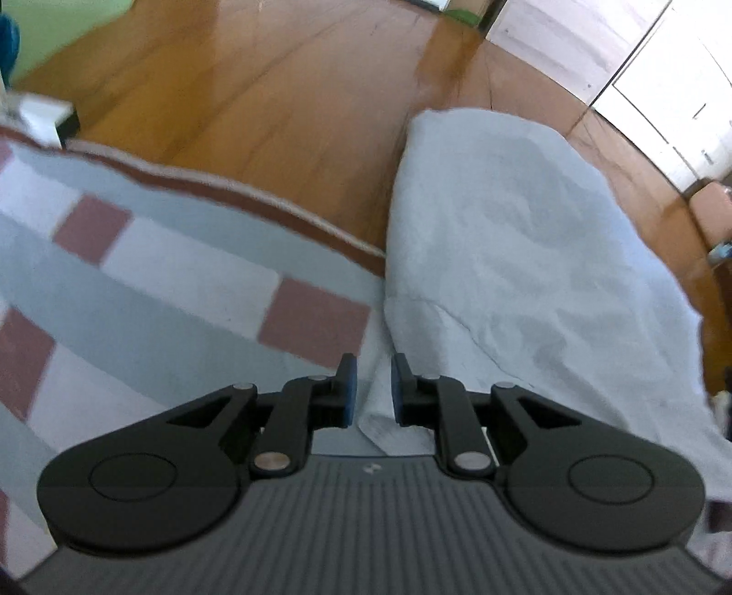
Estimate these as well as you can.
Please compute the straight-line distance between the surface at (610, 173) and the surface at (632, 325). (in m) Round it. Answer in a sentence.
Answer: I get 0.47 m.
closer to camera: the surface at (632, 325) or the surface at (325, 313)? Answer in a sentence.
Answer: The surface at (325, 313) is nearer the lens.
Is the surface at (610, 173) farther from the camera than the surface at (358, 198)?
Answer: yes
